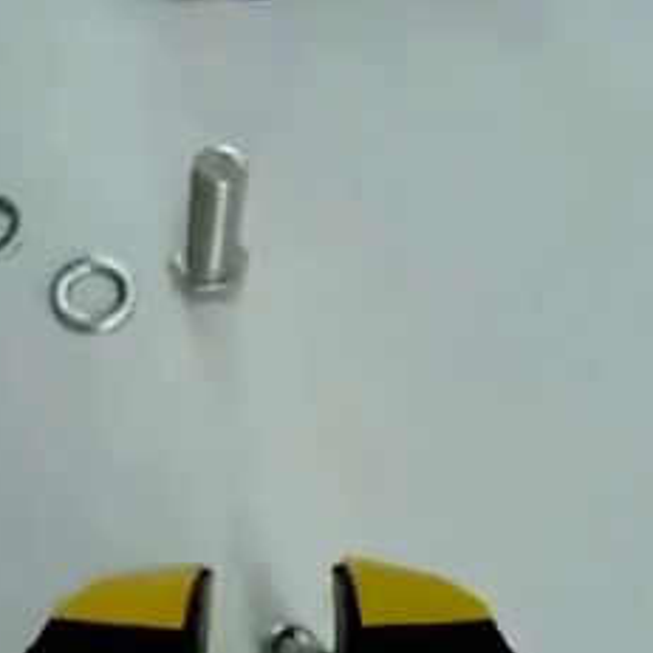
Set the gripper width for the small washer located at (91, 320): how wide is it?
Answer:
3.5 cm
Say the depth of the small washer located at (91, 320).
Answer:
23.7 cm
